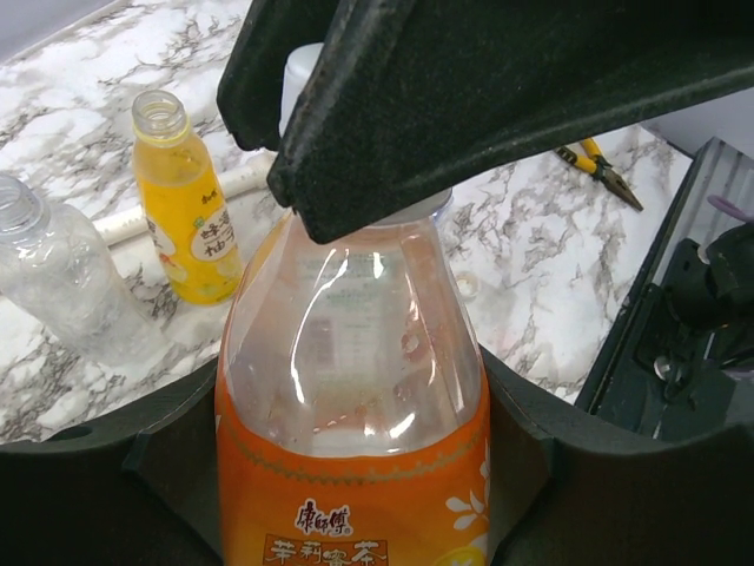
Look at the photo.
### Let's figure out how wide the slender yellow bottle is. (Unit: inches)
2.0

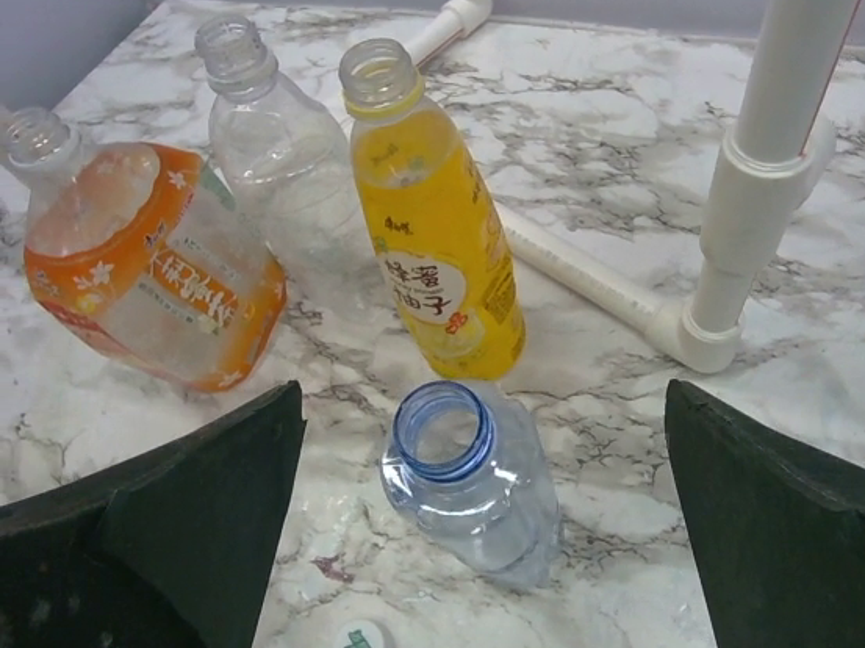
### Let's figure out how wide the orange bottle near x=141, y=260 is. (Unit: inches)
6.2

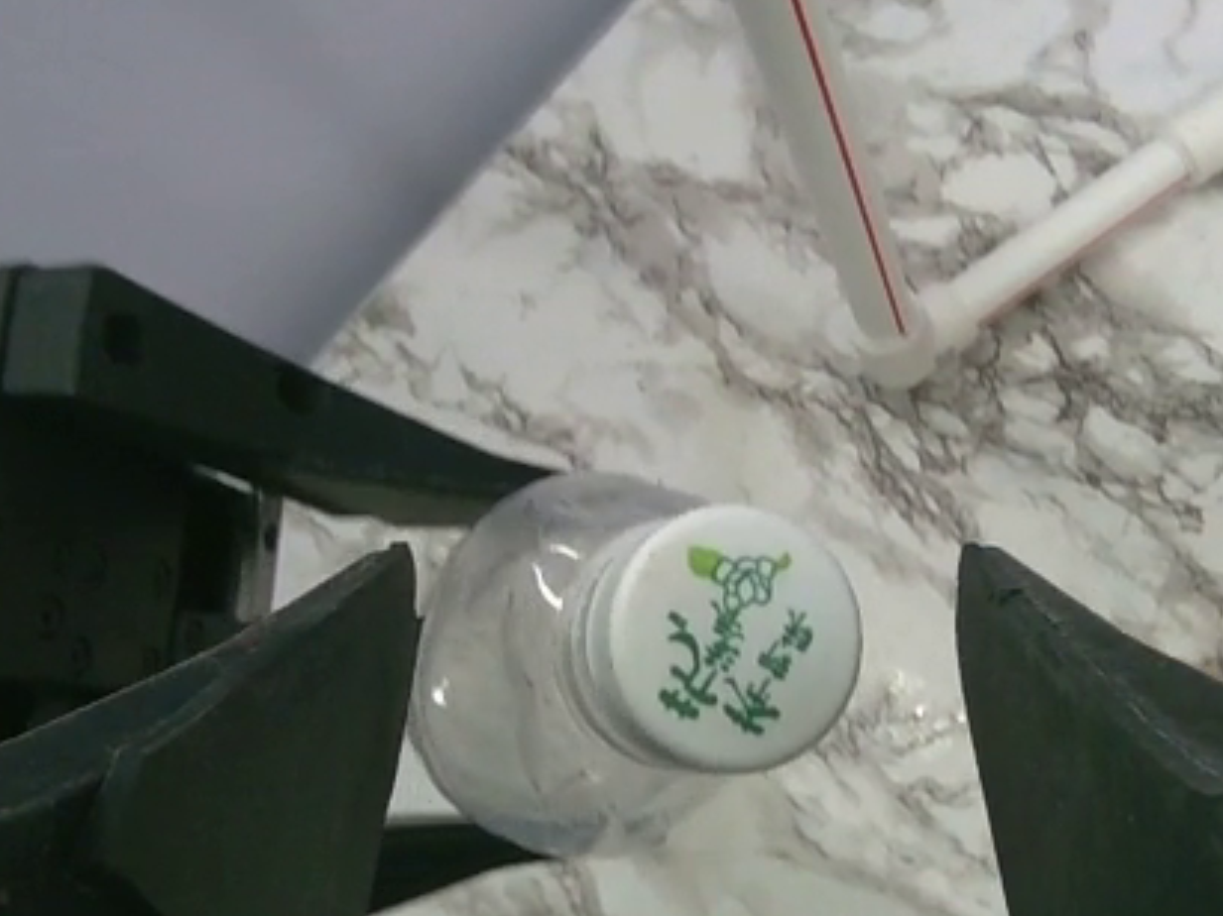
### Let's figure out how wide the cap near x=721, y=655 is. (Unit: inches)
1.2

